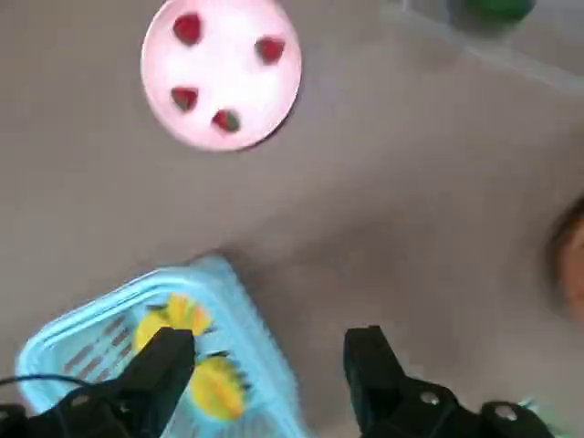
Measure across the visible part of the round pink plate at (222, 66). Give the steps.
True size ~ 20.1 cm
Edge pixels: (141, 75), (300, 75)
Apparent size = 300 - 141 = 159 px
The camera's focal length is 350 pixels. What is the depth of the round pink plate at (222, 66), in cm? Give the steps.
Distance from the camera = focal length * true size / apparent size = 350 * 20.1 / 159 = 44.2 cm
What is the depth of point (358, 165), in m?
0.489
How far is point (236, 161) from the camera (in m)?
0.488
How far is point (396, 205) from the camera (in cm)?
50.1
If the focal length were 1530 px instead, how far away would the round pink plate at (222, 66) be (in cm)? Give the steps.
Distance from the camera = focal length * true size / apparent size = 1530 * 20.1 / 159 = 193.4 cm
